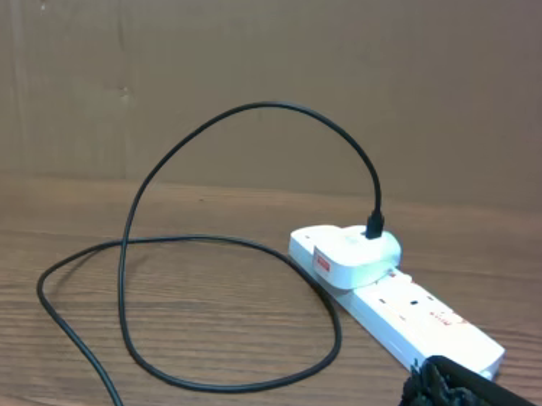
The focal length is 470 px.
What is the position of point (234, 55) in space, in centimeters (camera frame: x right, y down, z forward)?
(-4.5, -17.9, 57.0)

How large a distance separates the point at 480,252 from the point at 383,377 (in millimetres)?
242

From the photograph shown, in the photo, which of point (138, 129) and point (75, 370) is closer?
point (75, 370)

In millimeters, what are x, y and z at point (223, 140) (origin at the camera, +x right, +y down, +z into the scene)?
(-64, -81, 614)

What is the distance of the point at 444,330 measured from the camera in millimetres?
368

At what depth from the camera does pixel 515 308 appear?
1.478 feet

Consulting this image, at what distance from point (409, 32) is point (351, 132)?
0.128 m

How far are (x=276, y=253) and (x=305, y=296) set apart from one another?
69mm

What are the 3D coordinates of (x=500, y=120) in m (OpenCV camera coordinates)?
(0.269, -0.098, 0.613)

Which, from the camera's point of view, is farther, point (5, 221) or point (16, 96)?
point (16, 96)

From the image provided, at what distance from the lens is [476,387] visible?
3.33 inches

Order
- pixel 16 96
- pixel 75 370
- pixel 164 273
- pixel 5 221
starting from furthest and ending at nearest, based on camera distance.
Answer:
pixel 16 96 → pixel 5 221 → pixel 164 273 → pixel 75 370

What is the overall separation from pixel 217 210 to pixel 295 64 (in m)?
0.199

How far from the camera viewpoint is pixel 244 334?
375 millimetres

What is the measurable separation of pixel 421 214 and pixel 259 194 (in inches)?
7.84

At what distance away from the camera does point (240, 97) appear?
1.939 ft

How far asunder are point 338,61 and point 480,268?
0.275 m

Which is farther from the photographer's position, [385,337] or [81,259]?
[81,259]

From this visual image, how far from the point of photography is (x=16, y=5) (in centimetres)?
53.5

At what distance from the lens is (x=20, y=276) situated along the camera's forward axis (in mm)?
406

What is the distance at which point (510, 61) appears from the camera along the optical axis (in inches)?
23.01

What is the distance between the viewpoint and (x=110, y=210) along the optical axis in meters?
0.541

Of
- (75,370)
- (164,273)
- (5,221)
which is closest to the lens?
(75,370)
